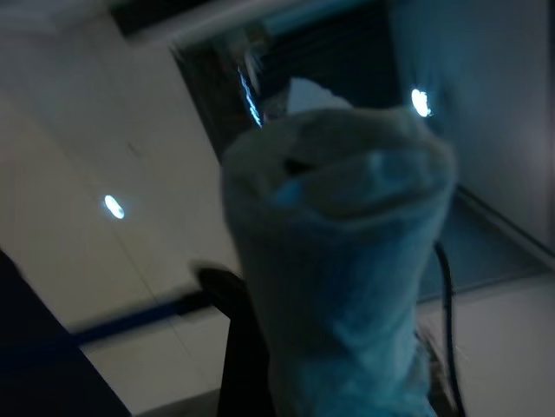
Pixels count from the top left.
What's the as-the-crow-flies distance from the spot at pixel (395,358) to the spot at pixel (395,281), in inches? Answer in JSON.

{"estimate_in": 0.8}

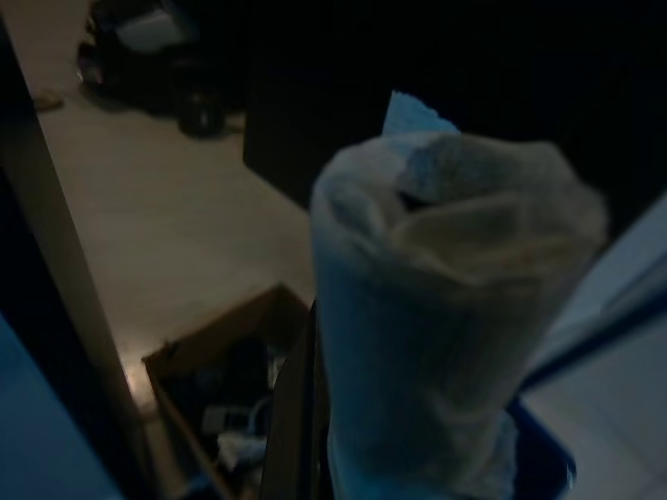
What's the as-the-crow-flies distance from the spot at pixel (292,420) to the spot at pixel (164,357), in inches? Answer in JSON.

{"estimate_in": 25.5}

